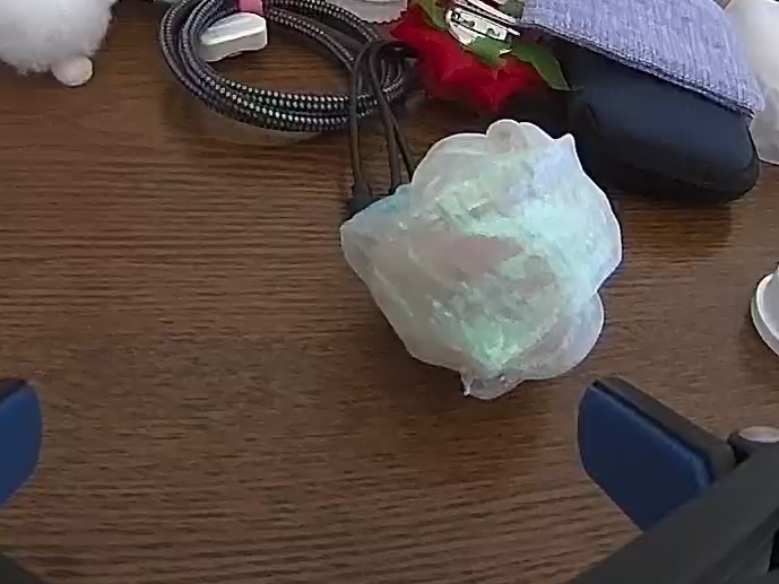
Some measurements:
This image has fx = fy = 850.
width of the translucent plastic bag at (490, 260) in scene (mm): 58
